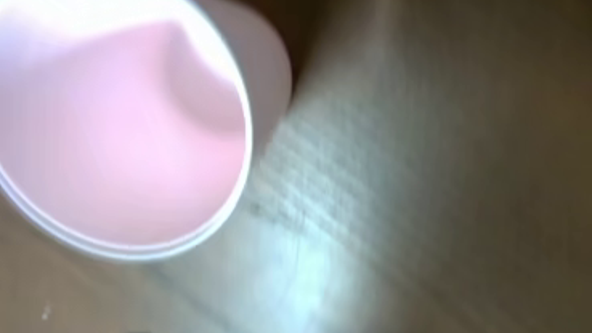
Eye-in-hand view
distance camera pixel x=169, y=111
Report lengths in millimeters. 218 millimeters
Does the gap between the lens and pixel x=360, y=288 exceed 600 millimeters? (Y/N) N
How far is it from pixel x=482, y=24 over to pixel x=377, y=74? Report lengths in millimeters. 45 millimeters
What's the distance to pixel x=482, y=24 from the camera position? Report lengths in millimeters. 192 millimeters
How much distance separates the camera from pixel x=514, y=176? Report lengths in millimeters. 207 millimeters
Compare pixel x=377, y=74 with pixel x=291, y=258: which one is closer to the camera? Pixel x=377, y=74
